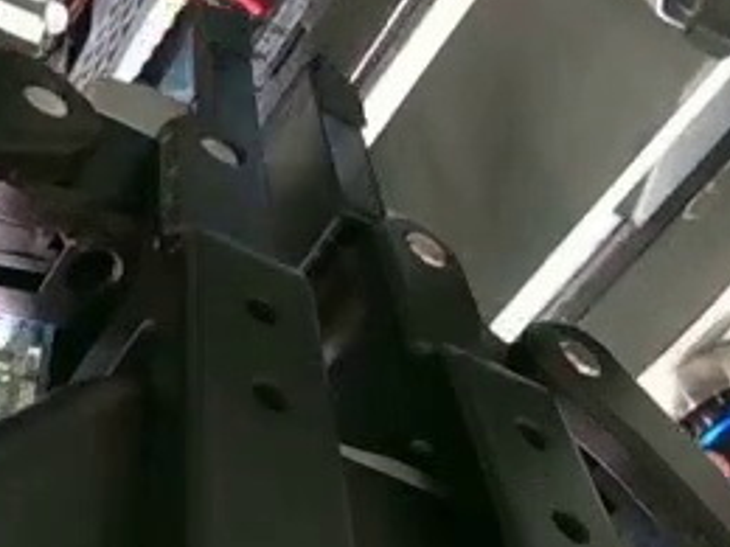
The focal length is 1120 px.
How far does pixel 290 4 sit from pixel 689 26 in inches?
2.37

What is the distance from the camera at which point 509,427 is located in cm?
9.7

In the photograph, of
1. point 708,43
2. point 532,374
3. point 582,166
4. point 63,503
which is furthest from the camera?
point 582,166

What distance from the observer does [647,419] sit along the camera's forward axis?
0.394 ft

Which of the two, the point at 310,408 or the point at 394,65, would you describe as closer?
the point at 310,408

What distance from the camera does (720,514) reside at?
0.362 feet

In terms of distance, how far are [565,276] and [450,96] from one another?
111 mm

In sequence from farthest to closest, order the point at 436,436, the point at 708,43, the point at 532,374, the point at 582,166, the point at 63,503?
the point at 582,166 > the point at 708,43 > the point at 532,374 > the point at 436,436 > the point at 63,503

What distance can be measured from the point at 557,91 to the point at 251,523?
0.196 metres

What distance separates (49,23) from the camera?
25.0 cm

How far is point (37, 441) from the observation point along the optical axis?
0.077m

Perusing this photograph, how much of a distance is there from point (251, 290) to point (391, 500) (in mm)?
20

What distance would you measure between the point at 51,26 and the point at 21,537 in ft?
0.661

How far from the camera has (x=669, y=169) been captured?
18.9 cm

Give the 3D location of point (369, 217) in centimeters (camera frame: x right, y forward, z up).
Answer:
(0.0, 12.8, 0.6)

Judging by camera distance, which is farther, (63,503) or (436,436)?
(436,436)

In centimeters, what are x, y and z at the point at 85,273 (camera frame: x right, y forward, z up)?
(-2.8, 10.9, 0.0)

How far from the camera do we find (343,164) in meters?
0.137

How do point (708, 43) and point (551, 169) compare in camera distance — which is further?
point (551, 169)

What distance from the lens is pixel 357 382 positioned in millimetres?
117

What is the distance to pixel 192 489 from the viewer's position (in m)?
0.072

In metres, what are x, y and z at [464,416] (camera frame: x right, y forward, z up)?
(0.008, 0.096, -0.012)
